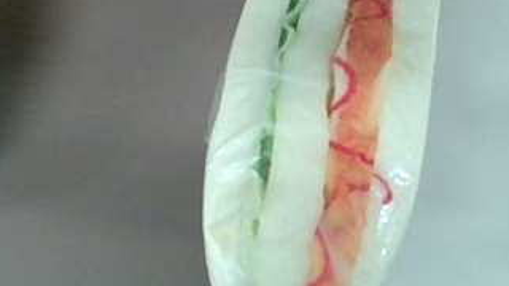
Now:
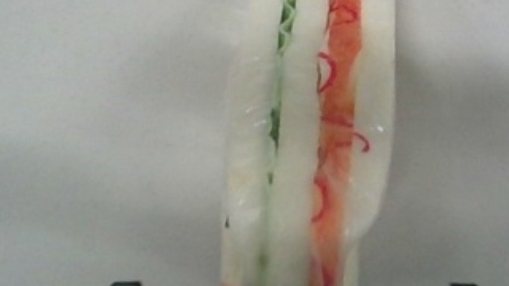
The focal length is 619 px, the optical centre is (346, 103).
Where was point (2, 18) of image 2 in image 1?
[459, 40]
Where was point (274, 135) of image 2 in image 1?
moved
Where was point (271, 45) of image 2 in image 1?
moved
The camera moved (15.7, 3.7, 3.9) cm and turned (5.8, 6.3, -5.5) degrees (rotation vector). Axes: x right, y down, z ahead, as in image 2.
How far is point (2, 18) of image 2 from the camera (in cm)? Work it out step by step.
In image 1: (459, 40)
Lens distortion: small
With the camera's turn undone = (459, 40) rotated by (-5.8, -6.3, 5.5) degrees = (392, 111)
Shift in x = 392 - 2 = 390 px
Pixels from centre = 392 - 346 = 46 px
Depth = (focal length × move right - pixels from centre × move ahead) / shift = (619 × 15.7 - 46 × 3.9) / 390 = (9718.3 - 179.4) / 390 = 9538.9 / 390 = 24.5 cm
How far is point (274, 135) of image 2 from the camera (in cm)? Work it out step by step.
In image 1: it moved, so can't triangulate
Depth ≈ 18.1 cm
